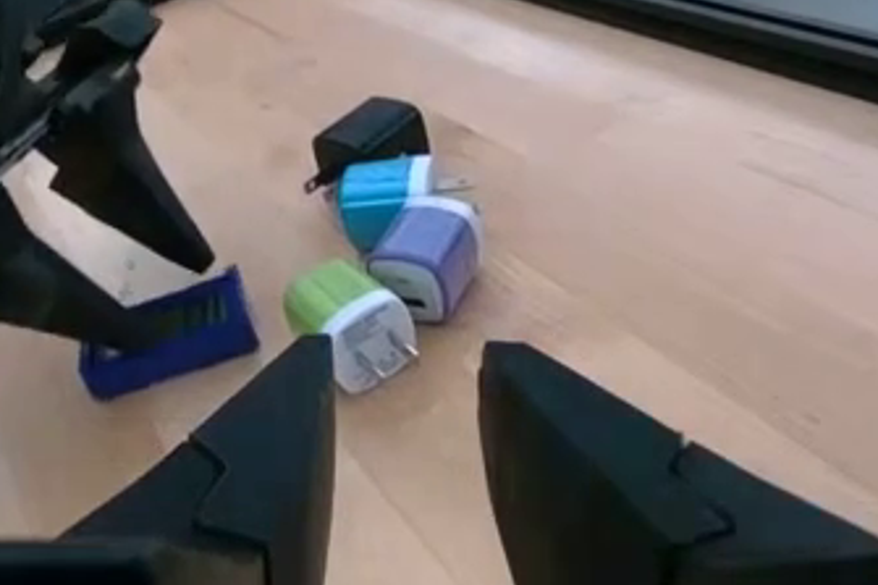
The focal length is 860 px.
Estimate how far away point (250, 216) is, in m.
0.382
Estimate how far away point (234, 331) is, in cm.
29.9
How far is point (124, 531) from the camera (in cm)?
6.0
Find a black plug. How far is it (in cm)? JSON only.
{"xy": [378, 135], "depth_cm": 34.9}
